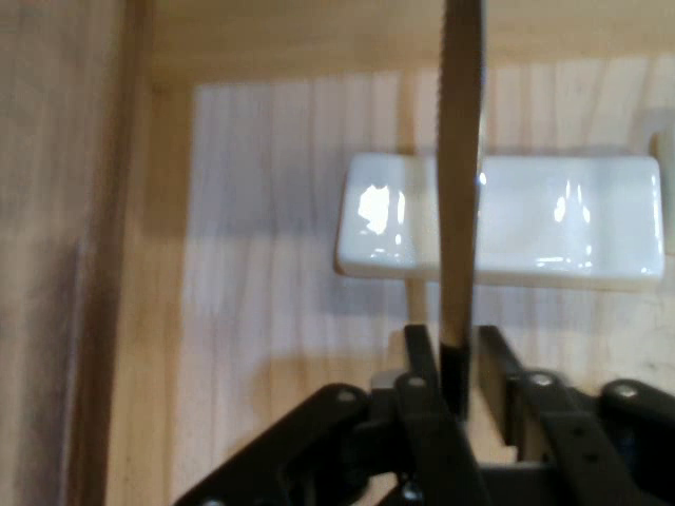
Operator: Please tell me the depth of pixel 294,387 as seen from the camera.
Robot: ~23.9 centimetres.
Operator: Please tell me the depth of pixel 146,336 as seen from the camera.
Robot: ~25.2 centimetres.
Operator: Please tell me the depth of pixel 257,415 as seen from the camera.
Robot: ~23.9 centimetres.
